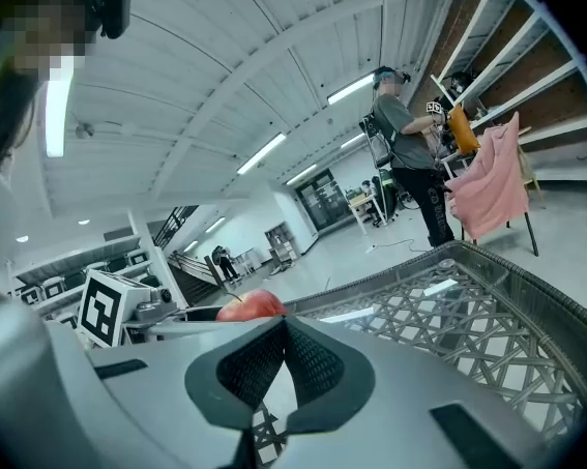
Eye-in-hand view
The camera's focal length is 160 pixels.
Compute the depth of the apple located at 250,306 in camera coordinates. Use meters. Digits only.
0.14
Work out how far the point at 334,261 is from the camera's viewpoint. Use meters. Digits only.
2.96
Tell me how far into the scene the point at 312,221 sits, measured from the camera. Use meters. Digits only.
5.60
distance from camera to the point at 250,126, in meters? Digits only.
2.59
Can you tell if the point at 245,144 is more than 2 m away from the camera? Reply YES or NO.
YES
The point at 389,251 or the point at 234,229: which one is nearer the camera?
point at 389,251
Need depth of the point at 217,107 from the camera. Use meters. Digits only.
1.61
If you stretched a string from the apple located at 250,306 straight to the point at 245,144, how long would it be, in meters? Digits only.
3.66
